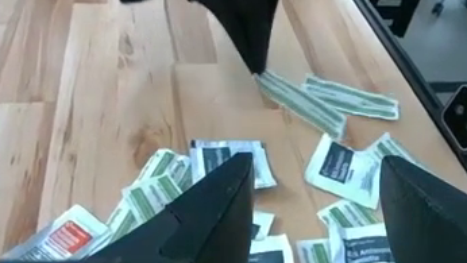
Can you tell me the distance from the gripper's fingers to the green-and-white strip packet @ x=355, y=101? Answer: 29.3 centimeters
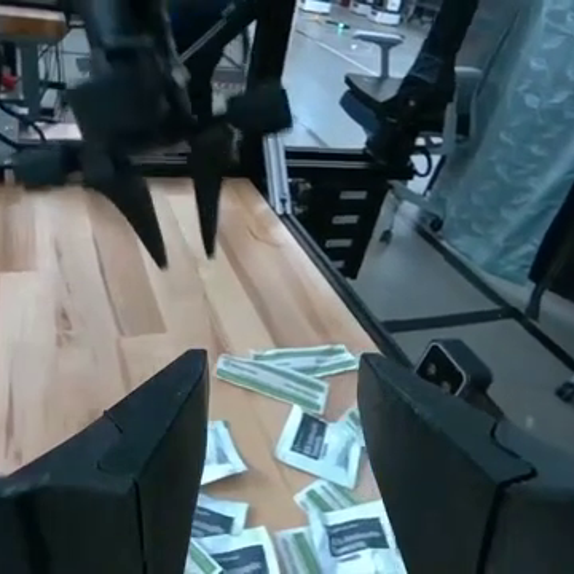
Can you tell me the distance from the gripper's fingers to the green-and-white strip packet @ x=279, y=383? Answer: 30.3 centimeters
